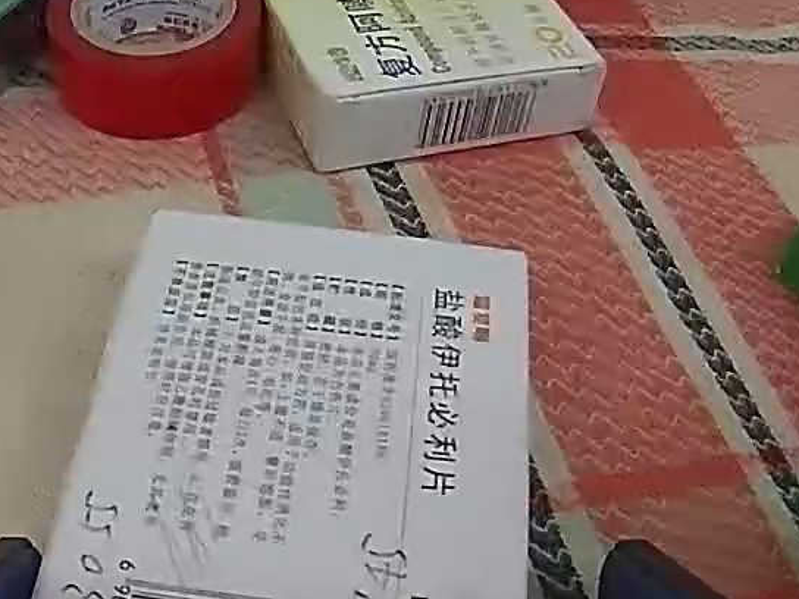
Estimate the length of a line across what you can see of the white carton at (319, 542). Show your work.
True size ≈ 6.5 cm
Edges: (55, 527), (524, 555)
Apparent size = √((524 - 55)² + (555 - 527)²) = 470 px
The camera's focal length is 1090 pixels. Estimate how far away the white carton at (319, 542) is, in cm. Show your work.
Depth = focal length × true size / apparent size = 1090 × 6.5 / 470 = 15.1 cm
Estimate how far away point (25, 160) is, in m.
0.22
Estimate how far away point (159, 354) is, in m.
0.17
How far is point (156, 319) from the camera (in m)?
0.17
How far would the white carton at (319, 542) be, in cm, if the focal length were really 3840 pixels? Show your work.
Depth = focal length × true size / apparent size = 3840 × 6.5 / 470 = 53.1 cm
